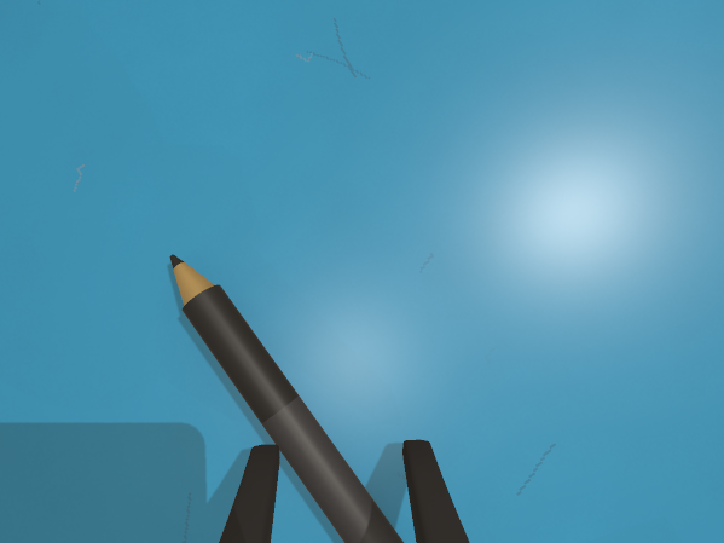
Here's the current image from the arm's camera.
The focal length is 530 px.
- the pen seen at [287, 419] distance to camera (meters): 0.119
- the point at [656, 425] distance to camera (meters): 0.130
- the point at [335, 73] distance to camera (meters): 0.141
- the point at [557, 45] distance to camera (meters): 0.142
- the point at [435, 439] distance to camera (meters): 0.129
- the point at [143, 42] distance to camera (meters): 0.142
